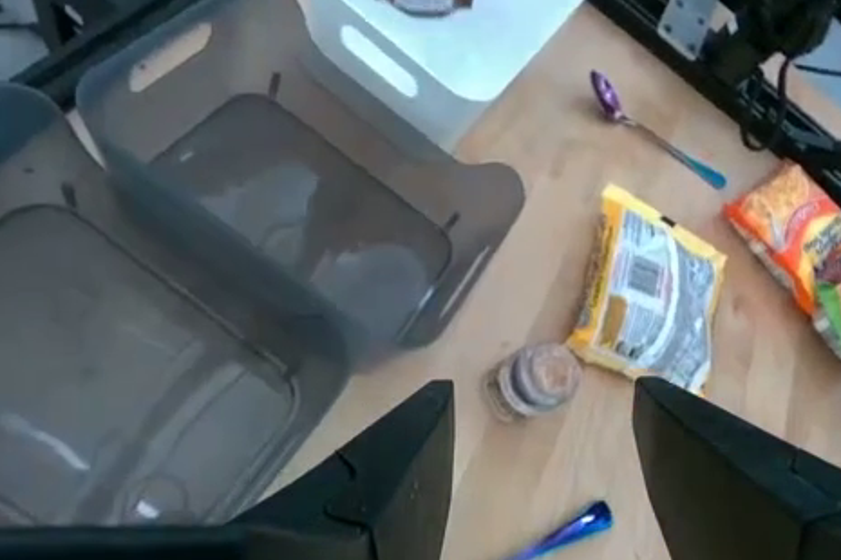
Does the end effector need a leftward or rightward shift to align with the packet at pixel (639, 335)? right
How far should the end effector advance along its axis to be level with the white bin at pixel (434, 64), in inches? about 12.2 inches
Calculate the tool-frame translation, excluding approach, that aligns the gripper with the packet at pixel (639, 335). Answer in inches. 3.7 inches to the right, 4.2 inches down
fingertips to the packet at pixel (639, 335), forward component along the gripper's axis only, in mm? about 272 millimetres
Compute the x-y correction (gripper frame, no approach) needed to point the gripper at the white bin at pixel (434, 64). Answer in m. 0.044 metres to the left, 0.067 metres up
